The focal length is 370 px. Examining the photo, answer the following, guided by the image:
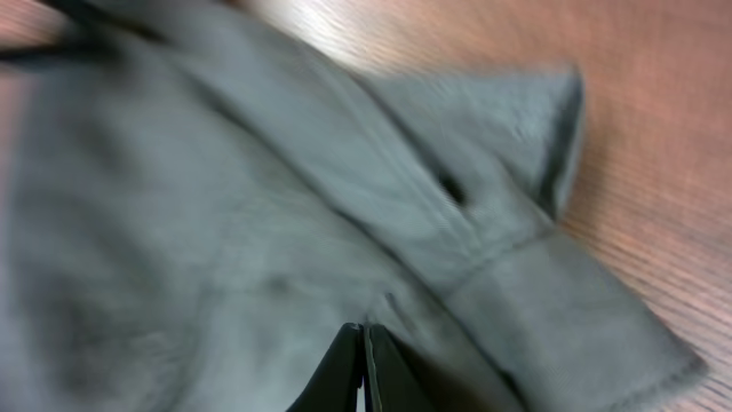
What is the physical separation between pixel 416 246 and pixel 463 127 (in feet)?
0.148

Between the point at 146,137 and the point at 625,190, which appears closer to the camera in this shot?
the point at 625,190

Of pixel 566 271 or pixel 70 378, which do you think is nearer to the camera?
pixel 566 271

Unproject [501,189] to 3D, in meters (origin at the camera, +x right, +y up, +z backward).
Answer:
(0.046, 0.005, -0.124)

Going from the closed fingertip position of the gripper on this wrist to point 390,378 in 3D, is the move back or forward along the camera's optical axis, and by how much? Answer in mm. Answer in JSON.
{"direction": "back", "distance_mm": 32}

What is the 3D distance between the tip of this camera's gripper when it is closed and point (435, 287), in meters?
0.047

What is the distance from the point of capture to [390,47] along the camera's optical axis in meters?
0.138

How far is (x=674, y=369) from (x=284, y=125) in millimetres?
155

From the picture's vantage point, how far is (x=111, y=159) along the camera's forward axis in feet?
0.608

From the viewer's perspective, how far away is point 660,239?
0.112 meters

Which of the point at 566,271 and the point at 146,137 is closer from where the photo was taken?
the point at 566,271

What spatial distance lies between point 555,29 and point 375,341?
11.1cm

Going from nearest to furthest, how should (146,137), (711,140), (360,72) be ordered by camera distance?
(711,140)
(360,72)
(146,137)

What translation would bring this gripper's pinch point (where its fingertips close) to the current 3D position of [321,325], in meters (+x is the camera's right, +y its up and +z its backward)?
(-0.016, -0.013, -0.052)

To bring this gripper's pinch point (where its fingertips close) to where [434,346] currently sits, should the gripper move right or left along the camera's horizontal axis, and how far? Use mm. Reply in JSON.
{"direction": "right", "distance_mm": 26}

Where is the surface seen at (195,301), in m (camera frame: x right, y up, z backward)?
(-0.077, -0.044, -0.169)

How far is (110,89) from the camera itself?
7.21 inches

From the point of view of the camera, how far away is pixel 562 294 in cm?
11.9

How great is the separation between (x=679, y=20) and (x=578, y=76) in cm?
2.9

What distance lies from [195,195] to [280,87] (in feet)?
0.206

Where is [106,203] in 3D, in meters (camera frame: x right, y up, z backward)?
(-0.130, 0.001, -0.187)

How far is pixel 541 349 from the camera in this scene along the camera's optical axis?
4.74 inches

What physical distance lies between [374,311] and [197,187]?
96mm

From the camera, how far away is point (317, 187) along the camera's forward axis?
148 millimetres

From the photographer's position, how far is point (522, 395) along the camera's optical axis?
12.3 centimetres

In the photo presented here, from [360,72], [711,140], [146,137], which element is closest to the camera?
[711,140]

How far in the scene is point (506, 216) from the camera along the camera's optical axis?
0.404ft
